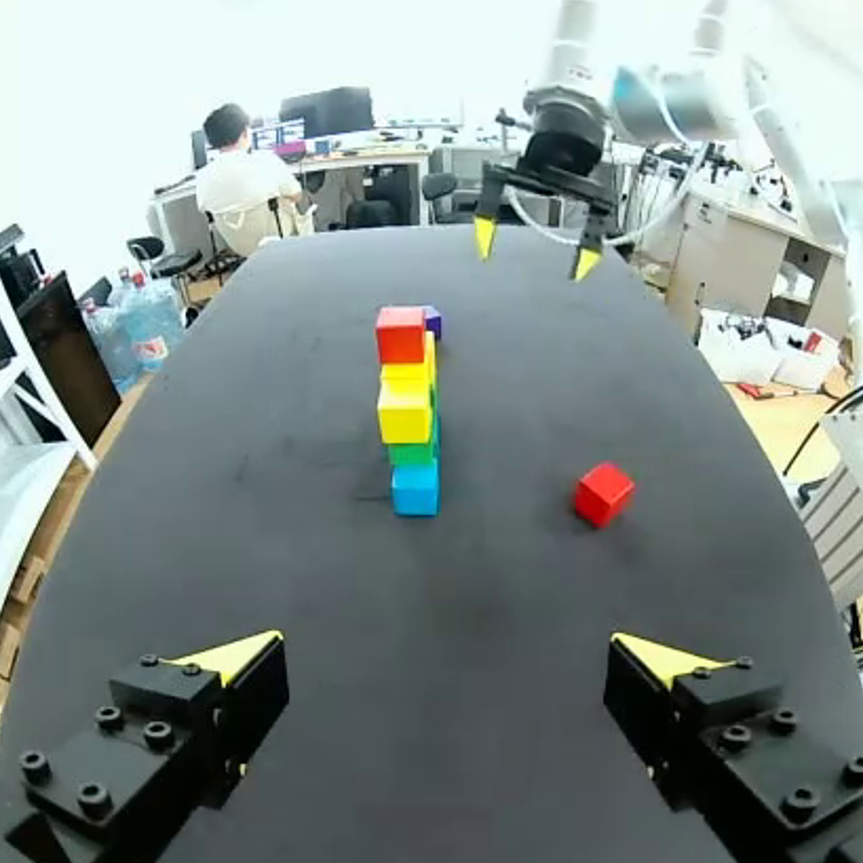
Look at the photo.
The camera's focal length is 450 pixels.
> To grasp the yellow cube at (404, 399), what opening width is needed? Tell me briefly.
Around 3.3 centimeters, I'd say.
> please estimate depth for the yellow cube at (404, 399)
Tell me briefly.
About 27.7 centimeters from the camera.
